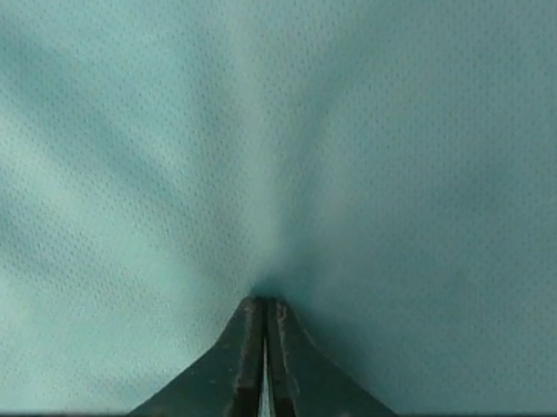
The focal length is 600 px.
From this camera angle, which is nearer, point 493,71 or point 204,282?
point 493,71

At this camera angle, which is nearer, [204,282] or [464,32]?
[464,32]

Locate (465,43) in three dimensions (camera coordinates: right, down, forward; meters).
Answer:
(0.039, -0.035, 0.128)

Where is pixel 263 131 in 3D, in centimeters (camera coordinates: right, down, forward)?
(-0.3, -1.7, 13.6)

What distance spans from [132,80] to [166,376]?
76mm

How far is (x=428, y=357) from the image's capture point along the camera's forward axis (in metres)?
0.14

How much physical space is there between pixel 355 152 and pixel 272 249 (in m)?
0.03

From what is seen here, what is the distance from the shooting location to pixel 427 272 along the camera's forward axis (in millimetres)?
140

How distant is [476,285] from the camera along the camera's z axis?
140mm

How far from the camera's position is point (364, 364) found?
148mm

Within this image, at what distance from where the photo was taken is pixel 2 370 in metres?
0.17

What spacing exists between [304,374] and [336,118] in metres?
0.06

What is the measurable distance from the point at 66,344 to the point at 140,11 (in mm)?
88

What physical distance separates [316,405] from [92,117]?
9.2 centimetres

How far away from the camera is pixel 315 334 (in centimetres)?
14.8

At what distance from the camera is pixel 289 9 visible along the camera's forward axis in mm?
130

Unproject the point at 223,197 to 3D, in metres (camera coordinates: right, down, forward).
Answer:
(-0.013, -0.003, 0.141)

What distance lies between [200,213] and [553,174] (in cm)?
8.0

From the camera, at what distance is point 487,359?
0.14m

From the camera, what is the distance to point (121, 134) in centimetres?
14.1
